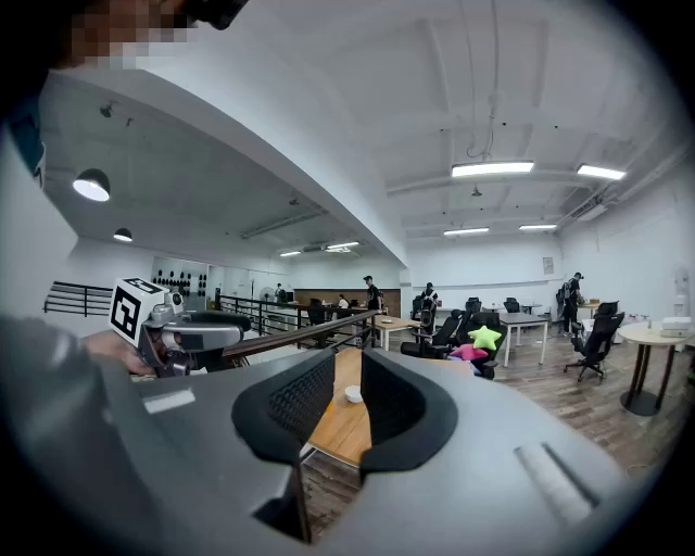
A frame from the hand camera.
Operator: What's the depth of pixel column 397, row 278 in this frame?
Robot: ~6.14 m
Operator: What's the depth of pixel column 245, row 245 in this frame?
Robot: ~6.08 m
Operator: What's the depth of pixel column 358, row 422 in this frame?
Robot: ~0.51 m
